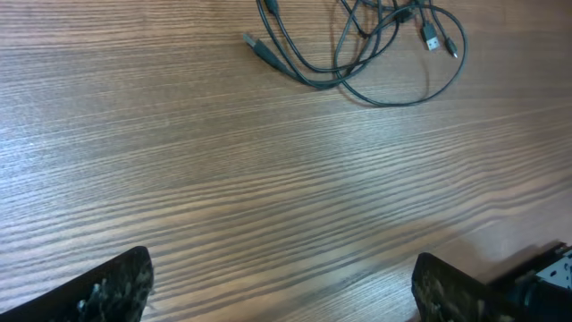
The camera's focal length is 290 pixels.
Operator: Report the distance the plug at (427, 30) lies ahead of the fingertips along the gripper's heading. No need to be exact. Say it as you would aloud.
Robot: three hundred sixteen millimetres
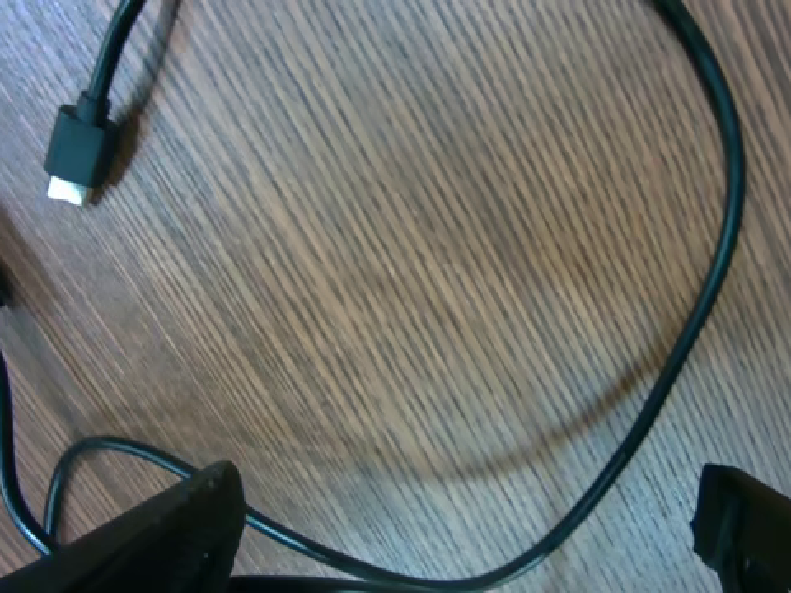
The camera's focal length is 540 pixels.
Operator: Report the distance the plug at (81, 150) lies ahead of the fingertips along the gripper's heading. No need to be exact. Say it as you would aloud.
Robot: forty-six millimetres
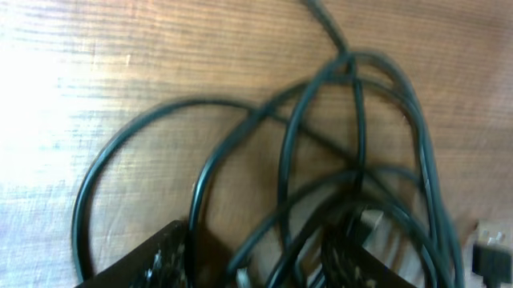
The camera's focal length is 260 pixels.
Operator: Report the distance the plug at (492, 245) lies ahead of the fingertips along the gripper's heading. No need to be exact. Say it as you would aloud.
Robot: thirty-eight millimetres
